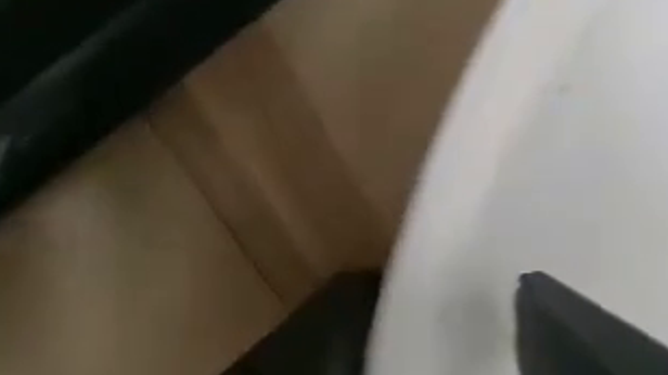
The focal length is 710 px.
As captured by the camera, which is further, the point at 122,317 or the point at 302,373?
the point at 122,317

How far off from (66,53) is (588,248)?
3.25 inches

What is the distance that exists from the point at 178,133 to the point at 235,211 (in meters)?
0.014

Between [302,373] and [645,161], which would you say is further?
[645,161]

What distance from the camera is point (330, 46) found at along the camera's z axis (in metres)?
0.103

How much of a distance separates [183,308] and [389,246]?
0.104 feet

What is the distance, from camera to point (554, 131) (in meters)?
0.110

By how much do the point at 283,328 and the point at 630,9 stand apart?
7.5cm

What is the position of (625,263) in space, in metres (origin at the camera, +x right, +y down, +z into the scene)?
(0.049, 0.013, 0.115)

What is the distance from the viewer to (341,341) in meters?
0.080

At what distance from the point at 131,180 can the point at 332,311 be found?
1.35 inches

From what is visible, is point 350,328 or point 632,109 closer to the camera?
point 350,328

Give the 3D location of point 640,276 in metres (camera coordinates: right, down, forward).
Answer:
(0.052, 0.015, 0.116)

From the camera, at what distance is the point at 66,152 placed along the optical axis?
0.091m

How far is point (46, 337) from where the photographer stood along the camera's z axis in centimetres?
10.1

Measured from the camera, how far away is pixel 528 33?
0.105m

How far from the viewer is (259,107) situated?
103mm

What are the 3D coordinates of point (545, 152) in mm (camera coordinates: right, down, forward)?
(34, -5, 110)

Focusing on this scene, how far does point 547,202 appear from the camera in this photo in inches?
4.38

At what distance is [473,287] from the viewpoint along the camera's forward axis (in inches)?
4.29

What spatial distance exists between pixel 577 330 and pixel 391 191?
36mm
